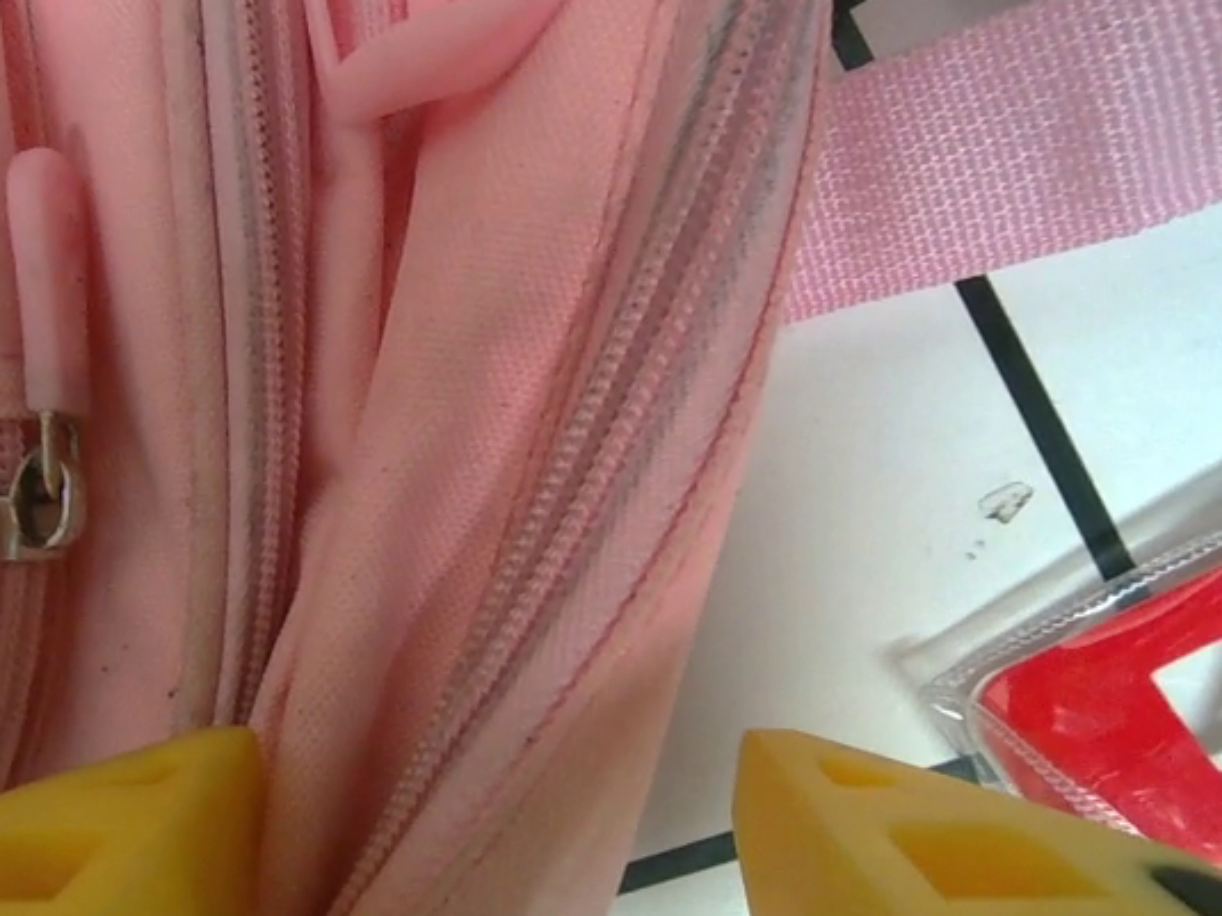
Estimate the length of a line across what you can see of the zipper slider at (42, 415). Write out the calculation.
Physical size: about 4.5 cm
Endpoints: (39, 559), (49, 150)
Size in the image = sqrt((49 - 39)^2 + (559 - 150)^2) = 409 px
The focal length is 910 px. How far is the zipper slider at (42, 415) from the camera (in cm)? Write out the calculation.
Distance from the camera = focal length * physical size / size in the image = 910 * 4.5 / 409 = 10.0 cm
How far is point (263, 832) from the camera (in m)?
0.09
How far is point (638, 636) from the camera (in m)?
0.08
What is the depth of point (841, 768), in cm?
8.1
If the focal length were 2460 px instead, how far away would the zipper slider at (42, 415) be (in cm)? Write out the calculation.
Distance from the camera = focal length * physical size / size in the image = 2460 * 4.5 / 409 = 27.1 cm
